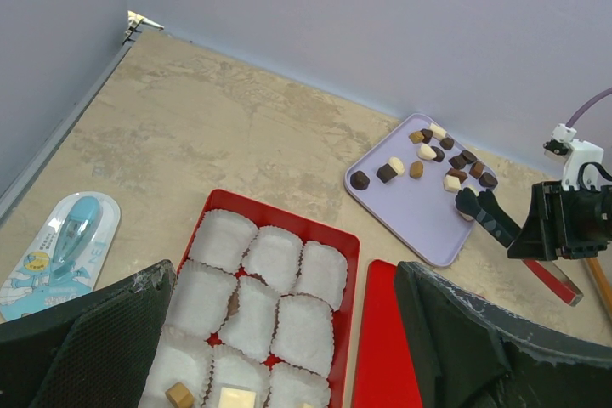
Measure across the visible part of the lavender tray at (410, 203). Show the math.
Actual span ≈ 22.2 cm
Edge pixels: (377, 144), (471, 228)
Apparent span = √((471 − 377)² + (228 − 144)²) = 126 px
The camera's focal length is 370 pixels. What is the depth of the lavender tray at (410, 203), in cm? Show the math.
Distance from the camera = focal length × actual span / apparent span = 370 × 22.2 / 126 = 65.2 cm
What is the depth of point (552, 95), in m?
0.68
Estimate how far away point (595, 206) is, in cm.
41.1
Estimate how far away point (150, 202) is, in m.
0.47
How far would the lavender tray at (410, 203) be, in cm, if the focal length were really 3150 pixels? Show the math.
Distance from the camera = focal length × actual span / apparent span = 3150 × 22.2 / 126 = 555.0 cm
